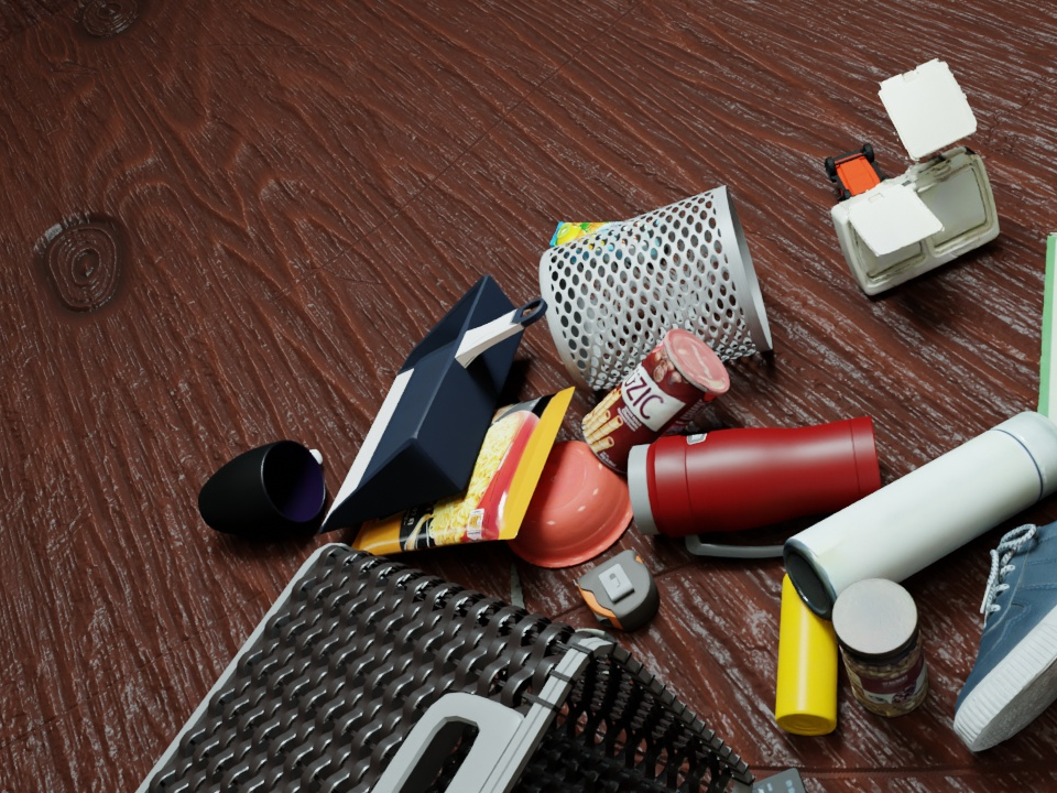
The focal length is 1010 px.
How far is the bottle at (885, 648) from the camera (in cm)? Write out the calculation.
Endpoints: (865, 579), (899, 715)
Actual size ≈ 9.7 cm
Apparent size = √((899 − 865)² + (715 − 579)²) = 140 px
Depth = focal length × actual size / apparent size = 1010 × 9.7 / 140 = 70.0 cm
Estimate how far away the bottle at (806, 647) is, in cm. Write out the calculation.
Endpoints: (789, 578), (785, 731)
Actual size ≈ 11.4 cm
Apparent size = √((789 − 785)² + (731 − 578)²) = 153 px
Depth = focal length × actual size / apparent size = 1010 × 11.4 / 153 = 75.3 cm
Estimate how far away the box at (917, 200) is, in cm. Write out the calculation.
Endpoints: (881, 81), (957, 257)
Actual size ≈ 17.0 cm
Apparent size = √((957 − 881)² + (257 − 81)²) = 192 px
Depth = focal length × actual size / apparent size = 1010 × 17.0 / 192 = 89.4 cm
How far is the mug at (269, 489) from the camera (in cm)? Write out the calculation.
Endpoints: (199, 493), (326, 492)
Actual size ≈ 12.5 cm
Apparent size = √((326 − 199)² + (493 − 492)²) = 127 px
Depth = focal length × actual size / apparent size = 1010 × 12.5 / 127 = 99.4 cm
